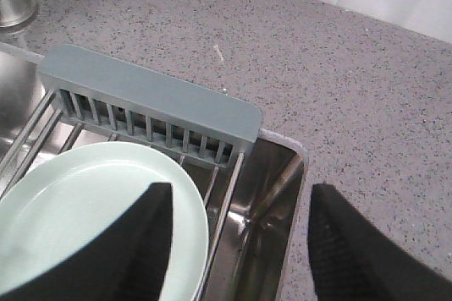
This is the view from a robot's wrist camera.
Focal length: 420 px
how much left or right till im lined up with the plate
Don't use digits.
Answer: left by one hundred forty-seven millimetres
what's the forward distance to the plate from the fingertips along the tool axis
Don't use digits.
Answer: two hundred twelve millimetres
